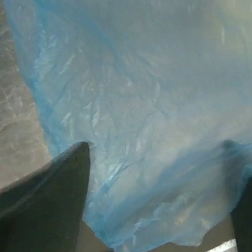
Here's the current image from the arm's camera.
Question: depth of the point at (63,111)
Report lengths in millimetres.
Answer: 258mm

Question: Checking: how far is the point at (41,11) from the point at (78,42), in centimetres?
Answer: 3.6cm

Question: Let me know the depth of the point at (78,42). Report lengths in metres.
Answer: 0.247m

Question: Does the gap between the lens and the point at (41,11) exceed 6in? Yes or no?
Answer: yes

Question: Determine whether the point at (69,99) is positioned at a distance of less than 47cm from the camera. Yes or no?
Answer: yes

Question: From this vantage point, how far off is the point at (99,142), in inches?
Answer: 10.1in

